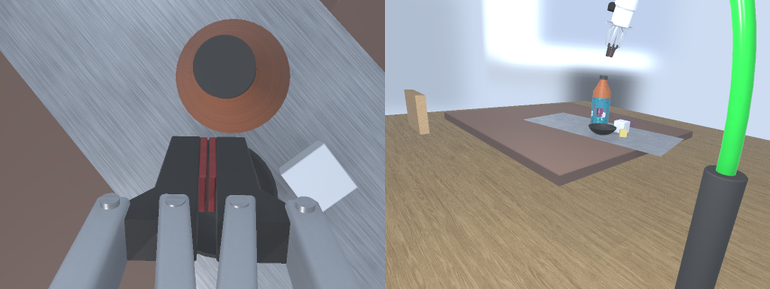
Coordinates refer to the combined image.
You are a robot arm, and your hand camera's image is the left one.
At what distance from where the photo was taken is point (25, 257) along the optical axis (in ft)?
1.462

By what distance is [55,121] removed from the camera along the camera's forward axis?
1.414 ft

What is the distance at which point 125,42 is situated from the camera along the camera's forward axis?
1.359 feet

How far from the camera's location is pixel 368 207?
15.47 inches

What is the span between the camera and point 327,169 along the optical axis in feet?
1.162

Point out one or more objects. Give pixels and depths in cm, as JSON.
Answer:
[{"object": "bottle", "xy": [233, 76], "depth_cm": 20.7}, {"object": "cube", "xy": [317, 175], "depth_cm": 35.6}]
